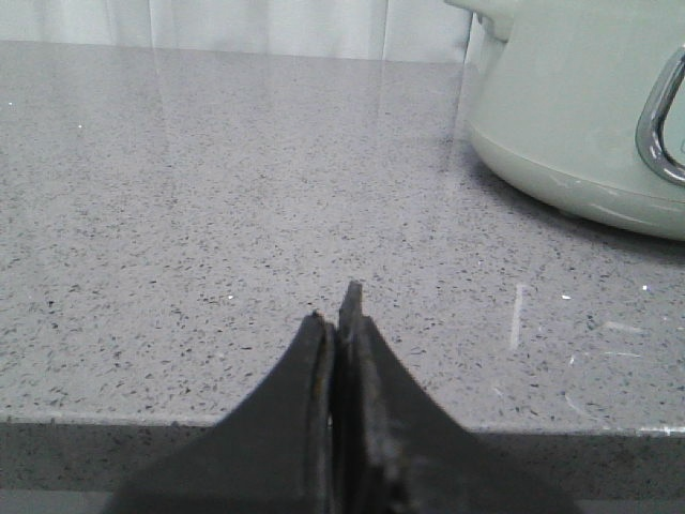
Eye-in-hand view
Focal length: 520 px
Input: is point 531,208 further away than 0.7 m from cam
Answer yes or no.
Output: no
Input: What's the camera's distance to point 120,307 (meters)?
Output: roughly 0.231 m
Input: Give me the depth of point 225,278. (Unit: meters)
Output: roughly 0.254 m
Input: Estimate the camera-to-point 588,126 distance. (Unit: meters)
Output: roughly 0.278 m
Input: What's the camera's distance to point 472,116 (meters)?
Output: roughly 0.362 m
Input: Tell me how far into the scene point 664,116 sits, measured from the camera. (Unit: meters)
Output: roughly 0.252 m
